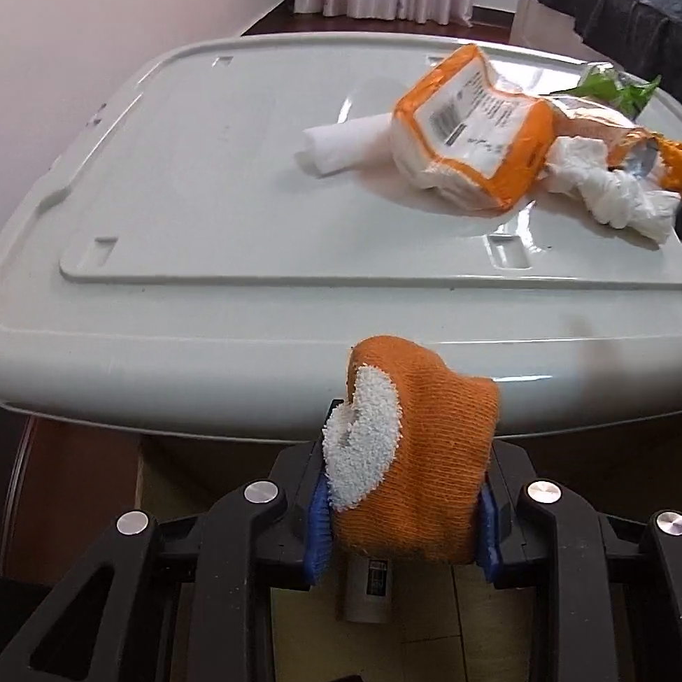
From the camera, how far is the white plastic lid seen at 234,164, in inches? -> 10 in.
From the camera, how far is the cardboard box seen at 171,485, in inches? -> 9 in.
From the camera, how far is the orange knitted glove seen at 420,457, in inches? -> 3 in.
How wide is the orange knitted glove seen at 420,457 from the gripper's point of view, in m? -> 0.04 m.
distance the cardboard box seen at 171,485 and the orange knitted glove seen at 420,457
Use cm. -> 21 cm.
